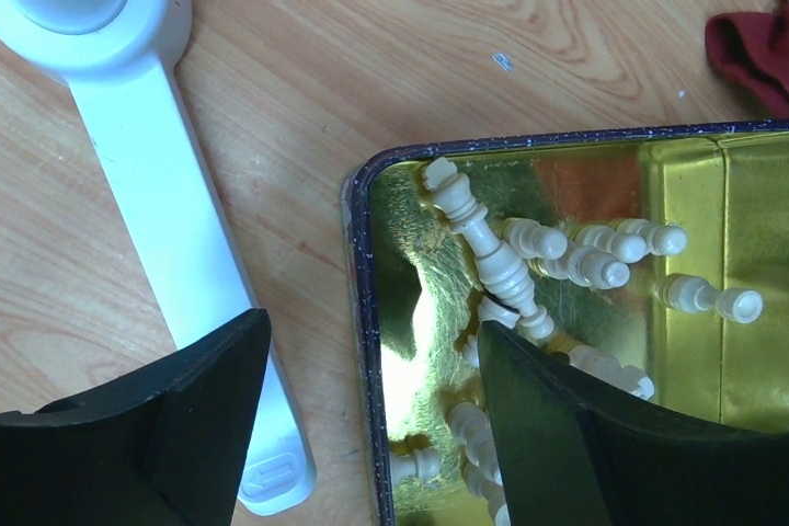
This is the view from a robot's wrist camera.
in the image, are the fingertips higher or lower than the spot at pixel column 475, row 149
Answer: lower
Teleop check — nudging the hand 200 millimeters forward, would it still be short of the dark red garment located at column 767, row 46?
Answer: nope
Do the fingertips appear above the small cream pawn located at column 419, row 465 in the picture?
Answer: yep
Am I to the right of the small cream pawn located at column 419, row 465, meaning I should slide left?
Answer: nope
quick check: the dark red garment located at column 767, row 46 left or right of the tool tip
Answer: right
